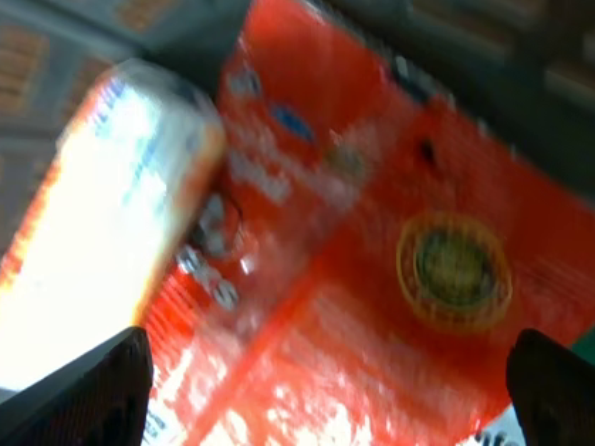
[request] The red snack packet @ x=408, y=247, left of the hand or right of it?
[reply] I'm going with right.
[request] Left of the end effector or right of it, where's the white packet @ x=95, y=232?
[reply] The answer is left.
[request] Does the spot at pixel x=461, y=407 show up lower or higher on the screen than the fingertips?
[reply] In the frame, the spot at pixel x=461, y=407 appears lower than the fingertips.
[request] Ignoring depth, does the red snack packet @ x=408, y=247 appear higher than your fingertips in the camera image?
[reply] Yes.
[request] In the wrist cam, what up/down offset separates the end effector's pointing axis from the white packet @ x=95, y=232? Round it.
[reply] It's 2 cm up.
